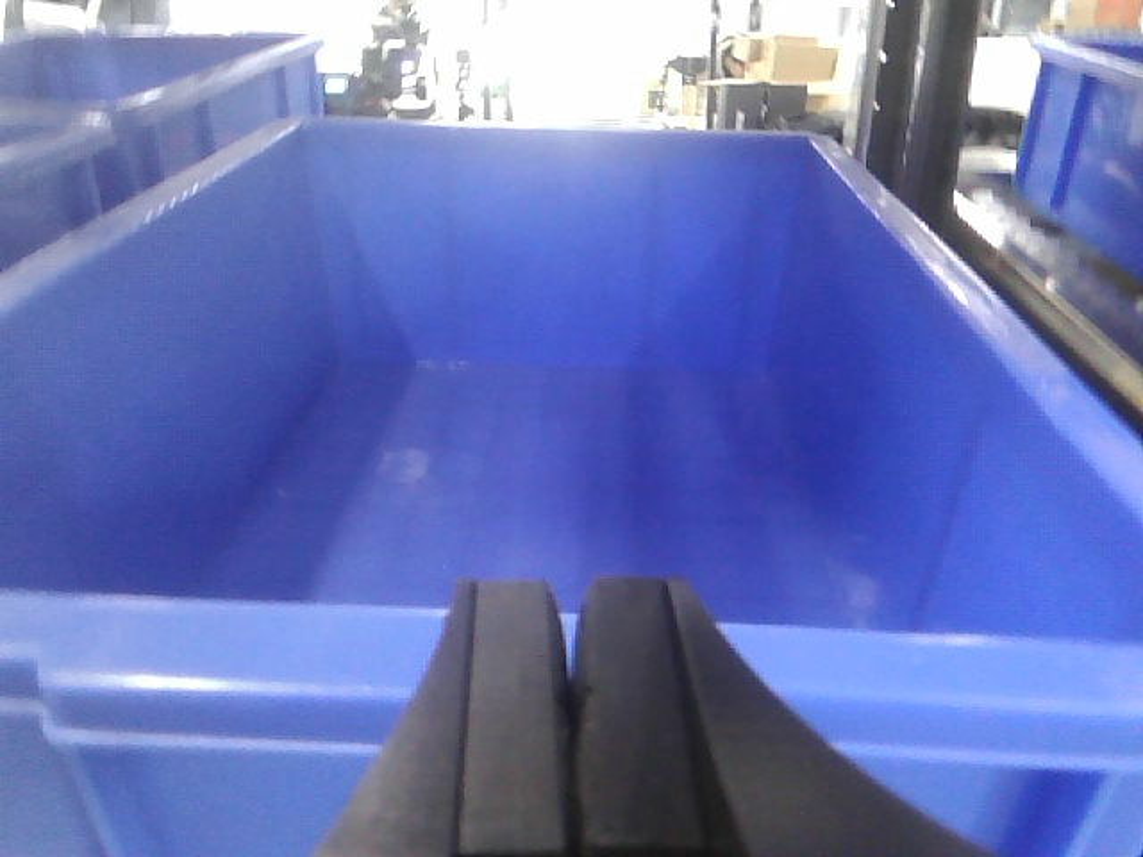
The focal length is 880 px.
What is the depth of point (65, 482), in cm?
33.0
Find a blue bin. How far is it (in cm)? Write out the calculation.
Position in the image: (1081, 150)
Edge pixels: (1078, 41), (1078, 236)
Size in the image = 236 - 41 = 195 px
Actual size ≈ 18.7 cm
Distance = focal length * actual size / size in the image = 880 * 18.7 / 195 = 84.4 cm
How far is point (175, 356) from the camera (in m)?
0.410
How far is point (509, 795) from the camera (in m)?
0.073
